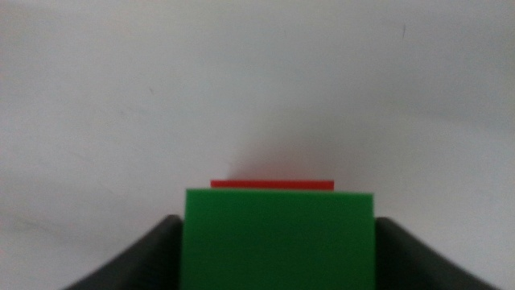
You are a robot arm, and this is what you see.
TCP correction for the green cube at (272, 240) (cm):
0.2 left; 1.3 up
